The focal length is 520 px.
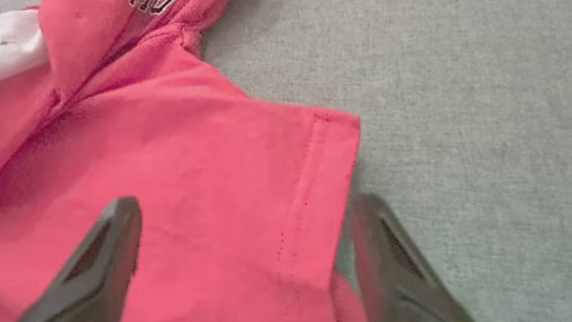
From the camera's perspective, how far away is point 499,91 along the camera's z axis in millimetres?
214

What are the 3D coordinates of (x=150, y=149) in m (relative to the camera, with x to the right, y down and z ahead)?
(-0.054, -0.004, 0.202)

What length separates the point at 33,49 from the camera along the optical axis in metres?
0.20

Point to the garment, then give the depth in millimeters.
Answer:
[195,170], 194 millimeters

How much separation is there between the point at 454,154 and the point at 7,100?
174mm

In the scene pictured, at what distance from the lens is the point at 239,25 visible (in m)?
0.25

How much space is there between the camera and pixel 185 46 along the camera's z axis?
0.22 meters

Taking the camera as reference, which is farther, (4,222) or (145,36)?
(145,36)

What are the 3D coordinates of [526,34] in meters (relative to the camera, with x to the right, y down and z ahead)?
(0.101, -0.054, 0.229)

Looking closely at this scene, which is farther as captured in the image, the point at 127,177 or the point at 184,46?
the point at 184,46

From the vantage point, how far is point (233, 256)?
177mm

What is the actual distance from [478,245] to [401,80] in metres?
0.08

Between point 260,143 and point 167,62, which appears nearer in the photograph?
point 260,143

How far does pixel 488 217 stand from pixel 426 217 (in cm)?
2.0

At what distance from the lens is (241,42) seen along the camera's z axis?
24.7 cm

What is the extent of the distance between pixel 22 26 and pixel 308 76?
0.12 m

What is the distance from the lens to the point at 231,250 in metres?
0.18

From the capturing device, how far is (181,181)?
19.3 centimetres
